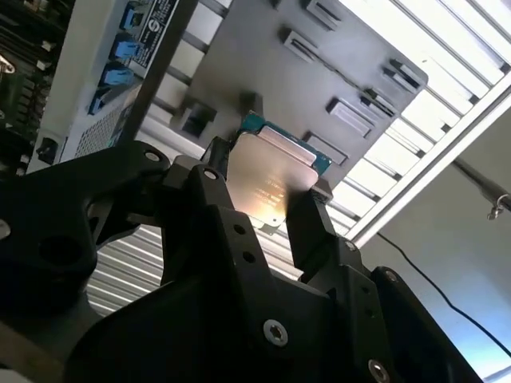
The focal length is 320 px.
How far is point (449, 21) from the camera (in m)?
0.320
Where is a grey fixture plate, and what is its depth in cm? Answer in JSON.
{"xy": [247, 59], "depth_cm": 33.2}
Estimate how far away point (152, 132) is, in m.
0.379
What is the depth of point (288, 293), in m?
0.084
